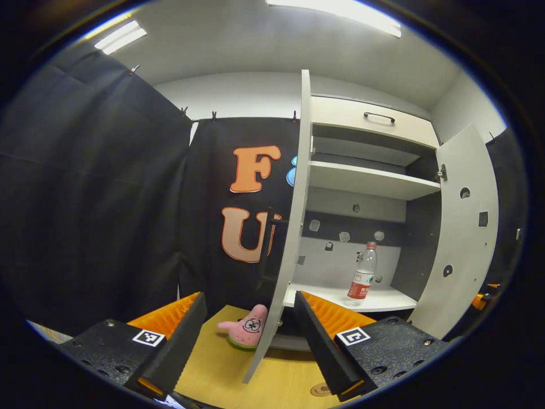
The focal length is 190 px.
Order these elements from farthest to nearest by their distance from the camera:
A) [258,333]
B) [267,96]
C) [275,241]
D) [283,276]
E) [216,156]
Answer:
[267,96] → [216,156] → [275,241] → [258,333] → [283,276]

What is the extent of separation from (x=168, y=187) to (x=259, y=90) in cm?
191.7

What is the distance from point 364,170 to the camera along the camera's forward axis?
0.48 m

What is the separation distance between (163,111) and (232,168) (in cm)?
56.8

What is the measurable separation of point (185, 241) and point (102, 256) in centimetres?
49.4

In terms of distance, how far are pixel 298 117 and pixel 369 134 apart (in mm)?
687

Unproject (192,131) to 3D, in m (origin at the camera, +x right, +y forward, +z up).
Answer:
(-0.570, 1.131, 0.612)

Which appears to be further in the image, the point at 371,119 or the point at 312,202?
the point at 312,202

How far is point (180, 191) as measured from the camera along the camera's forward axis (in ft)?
3.07

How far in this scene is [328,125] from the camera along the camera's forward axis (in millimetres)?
523

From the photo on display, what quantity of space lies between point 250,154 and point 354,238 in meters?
0.73

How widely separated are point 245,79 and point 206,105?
70.7cm

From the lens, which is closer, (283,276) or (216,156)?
(283,276)

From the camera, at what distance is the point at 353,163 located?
71.9cm

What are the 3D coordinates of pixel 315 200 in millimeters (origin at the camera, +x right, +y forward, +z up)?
(181, 738, 18)

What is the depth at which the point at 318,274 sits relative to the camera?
680 mm

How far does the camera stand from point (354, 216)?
0.70m

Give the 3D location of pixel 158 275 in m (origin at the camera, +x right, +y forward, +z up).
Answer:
(-0.570, 0.726, -0.413)

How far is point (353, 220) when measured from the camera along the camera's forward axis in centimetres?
69.8

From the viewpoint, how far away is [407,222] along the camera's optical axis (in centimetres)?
63.5

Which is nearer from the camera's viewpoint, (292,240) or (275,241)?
(292,240)

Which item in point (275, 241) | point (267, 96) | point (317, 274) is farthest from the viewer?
point (267, 96)

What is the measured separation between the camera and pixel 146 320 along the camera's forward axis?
2.69 inches
